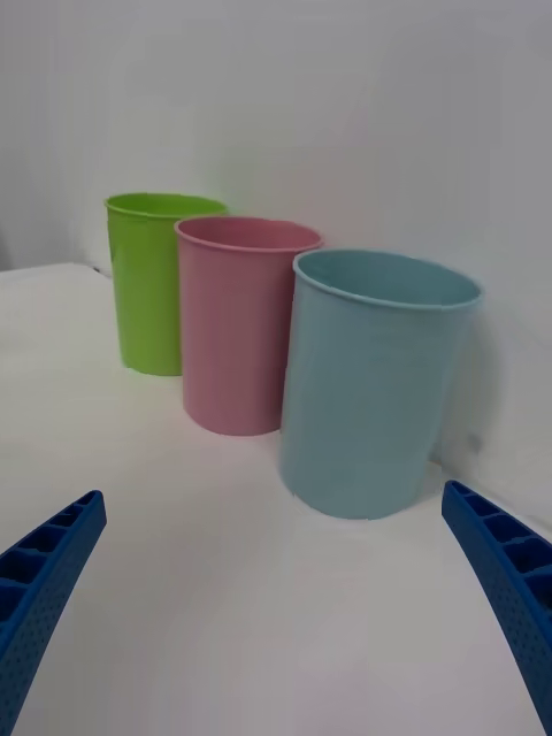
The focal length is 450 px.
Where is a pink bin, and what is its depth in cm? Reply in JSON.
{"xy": [236, 292], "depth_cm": 44.5}
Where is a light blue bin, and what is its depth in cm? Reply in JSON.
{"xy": [370, 363], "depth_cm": 35.2}
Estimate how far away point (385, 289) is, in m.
0.472
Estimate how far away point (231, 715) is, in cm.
28.0
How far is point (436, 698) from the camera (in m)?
0.299
